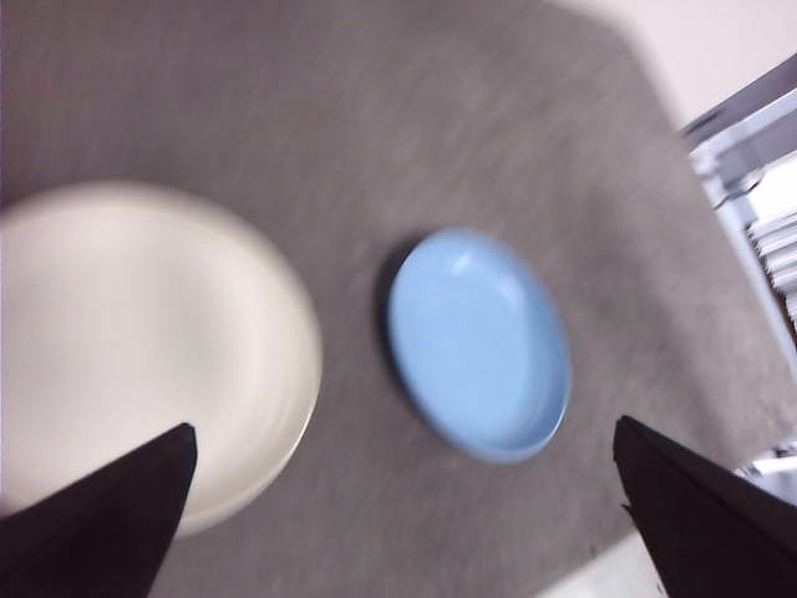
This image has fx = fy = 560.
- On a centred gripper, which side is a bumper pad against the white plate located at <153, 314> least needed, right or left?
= right
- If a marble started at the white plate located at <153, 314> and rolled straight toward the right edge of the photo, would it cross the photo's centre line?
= yes
